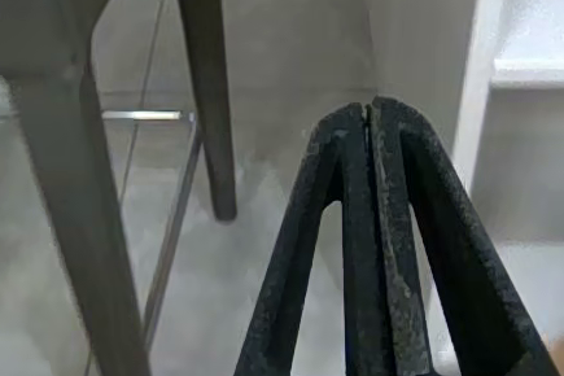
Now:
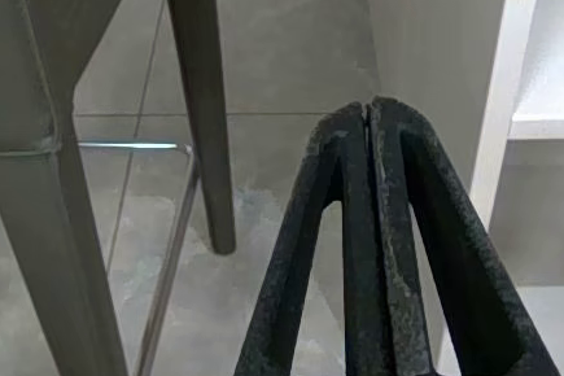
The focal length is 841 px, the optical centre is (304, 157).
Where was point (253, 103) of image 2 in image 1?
[253, 80]
